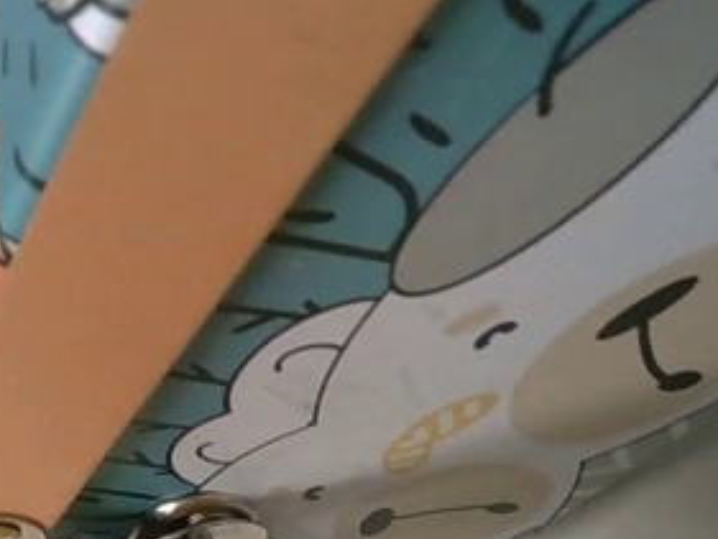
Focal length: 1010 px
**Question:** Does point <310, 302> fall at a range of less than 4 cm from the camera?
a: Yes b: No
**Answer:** b

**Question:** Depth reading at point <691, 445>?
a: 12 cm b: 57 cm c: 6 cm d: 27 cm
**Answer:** a

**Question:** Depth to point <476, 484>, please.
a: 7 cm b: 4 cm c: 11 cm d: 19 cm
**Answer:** c

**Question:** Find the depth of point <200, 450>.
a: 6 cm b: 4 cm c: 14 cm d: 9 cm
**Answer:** d

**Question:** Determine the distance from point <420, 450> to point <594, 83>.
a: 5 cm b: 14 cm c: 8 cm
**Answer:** a

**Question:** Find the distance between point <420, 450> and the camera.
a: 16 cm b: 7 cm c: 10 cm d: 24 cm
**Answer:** c

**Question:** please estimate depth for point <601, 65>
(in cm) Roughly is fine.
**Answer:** 7 cm

